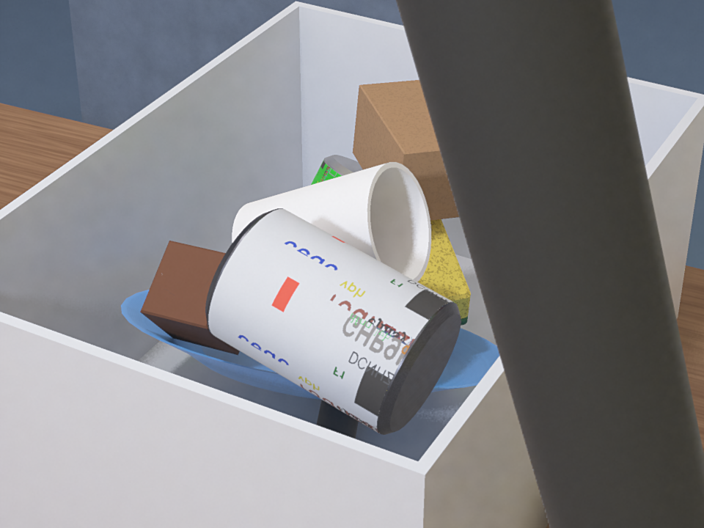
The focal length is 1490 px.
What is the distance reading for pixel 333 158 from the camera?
960mm

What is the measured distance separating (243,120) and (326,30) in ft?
0.295

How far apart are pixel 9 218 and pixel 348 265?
20.9 cm

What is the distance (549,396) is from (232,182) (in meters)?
0.609

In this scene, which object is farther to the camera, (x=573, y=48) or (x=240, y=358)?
(x=240, y=358)

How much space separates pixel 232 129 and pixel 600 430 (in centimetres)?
60.1

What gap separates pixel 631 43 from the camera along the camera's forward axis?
322.8cm

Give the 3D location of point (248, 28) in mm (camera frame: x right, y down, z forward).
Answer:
(-160, -365, 2321)

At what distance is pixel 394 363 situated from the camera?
70.1 cm

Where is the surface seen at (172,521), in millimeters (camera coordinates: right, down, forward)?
(-89, 128, 745)

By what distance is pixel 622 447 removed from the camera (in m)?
0.448

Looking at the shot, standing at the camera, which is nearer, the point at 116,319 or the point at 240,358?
the point at 240,358

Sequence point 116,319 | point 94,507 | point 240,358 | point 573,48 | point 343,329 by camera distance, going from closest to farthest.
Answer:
1. point 573,48
2. point 343,329
3. point 94,507
4. point 240,358
5. point 116,319

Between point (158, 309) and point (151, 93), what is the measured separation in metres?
1.697

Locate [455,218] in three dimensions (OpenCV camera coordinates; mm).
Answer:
(74, -32, 1070)

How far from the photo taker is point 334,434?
0.662 m

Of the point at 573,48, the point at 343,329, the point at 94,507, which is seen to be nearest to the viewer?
the point at 573,48

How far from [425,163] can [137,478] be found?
26.2 centimetres

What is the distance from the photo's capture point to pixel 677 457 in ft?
1.511

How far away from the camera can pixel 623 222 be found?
0.411 metres

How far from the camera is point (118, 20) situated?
2.423 m

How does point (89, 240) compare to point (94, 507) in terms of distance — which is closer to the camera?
point (94, 507)

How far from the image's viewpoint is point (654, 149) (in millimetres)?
962
